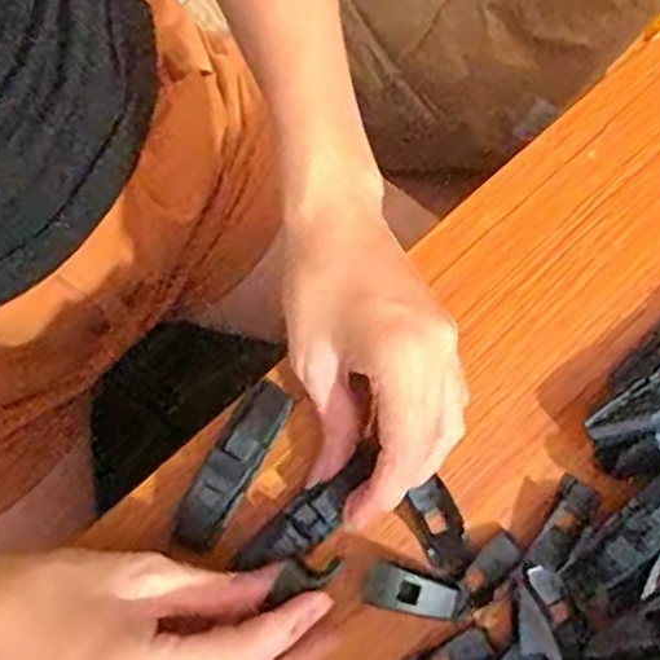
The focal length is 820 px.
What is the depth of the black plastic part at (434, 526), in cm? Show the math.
Opposite edges: (416, 487), (460, 575)
Physical size ≈ 4.2 cm
Apparent size = √((460 - 416)² + (575 - 487)²) = 98 px
Depth = focal length · physical size / apparent size = 820 · 4.2 / 98 = 35.1 cm
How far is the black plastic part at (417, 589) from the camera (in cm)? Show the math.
Opposite edges: (365, 577), (455, 611)
Physical size ≈ 4.0 cm
Apparent size = √((455 - 365)² + (611 - 577)²) = 96 px
Depth = focal length · physical size / apparent size = 820 · 4.0 / 96 = 34.2 cm
